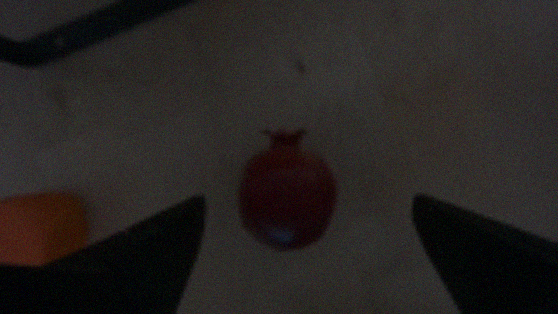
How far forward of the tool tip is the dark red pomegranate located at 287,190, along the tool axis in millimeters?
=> 5
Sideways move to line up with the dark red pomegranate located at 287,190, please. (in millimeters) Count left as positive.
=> 8
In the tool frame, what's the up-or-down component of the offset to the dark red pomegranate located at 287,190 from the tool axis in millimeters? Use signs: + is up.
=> 4
